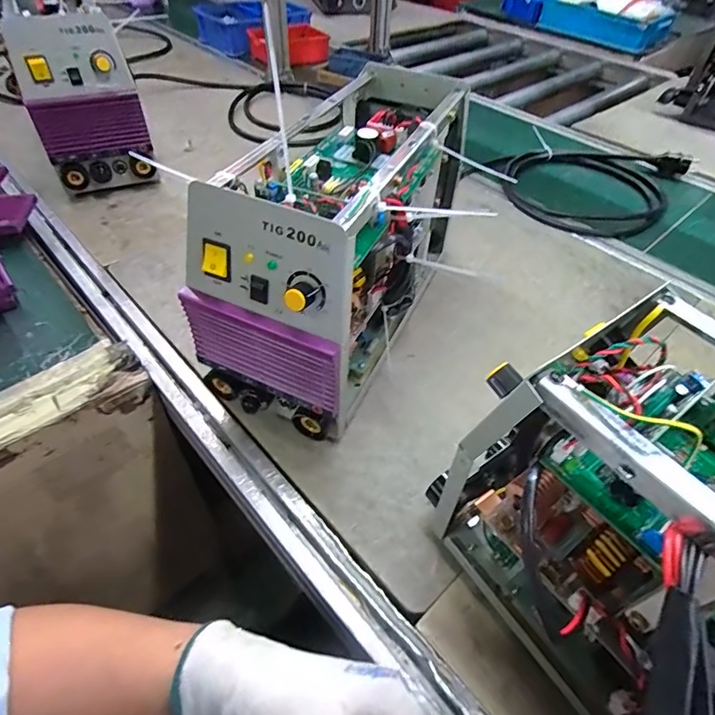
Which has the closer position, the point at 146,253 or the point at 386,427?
the point at 386,427

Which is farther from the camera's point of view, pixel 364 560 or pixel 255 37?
pixel 255 37

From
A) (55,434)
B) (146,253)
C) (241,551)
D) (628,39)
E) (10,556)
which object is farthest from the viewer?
(628,39)

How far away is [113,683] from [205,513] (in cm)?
57.7

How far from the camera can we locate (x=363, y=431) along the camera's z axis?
48.6 cm

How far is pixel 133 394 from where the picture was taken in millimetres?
520

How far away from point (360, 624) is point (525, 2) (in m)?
1.99

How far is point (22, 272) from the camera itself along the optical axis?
0.60 metres

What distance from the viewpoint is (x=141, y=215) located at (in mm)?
745

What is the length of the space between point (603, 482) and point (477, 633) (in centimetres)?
19.6

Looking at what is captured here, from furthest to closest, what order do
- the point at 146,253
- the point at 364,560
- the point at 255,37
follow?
1. the point at 255,37
2. the point at 146,253
3. the point at 364,560

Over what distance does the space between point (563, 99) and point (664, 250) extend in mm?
784

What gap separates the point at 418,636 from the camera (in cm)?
36.6

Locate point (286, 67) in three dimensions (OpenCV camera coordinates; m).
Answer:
(-0.171, -0.705, 1.110)

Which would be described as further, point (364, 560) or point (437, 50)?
point (437, 50)

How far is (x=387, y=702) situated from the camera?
23.1cm

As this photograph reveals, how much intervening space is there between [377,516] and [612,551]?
0.681 feet

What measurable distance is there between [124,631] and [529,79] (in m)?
1.58

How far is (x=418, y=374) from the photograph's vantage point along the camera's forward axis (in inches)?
21.18

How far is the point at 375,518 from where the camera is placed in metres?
0.42

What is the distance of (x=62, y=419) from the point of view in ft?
1.54

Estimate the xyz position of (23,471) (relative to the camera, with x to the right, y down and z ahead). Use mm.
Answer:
(-341, 116, 475)

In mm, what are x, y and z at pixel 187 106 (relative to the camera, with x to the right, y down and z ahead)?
(-356, -527, 964)
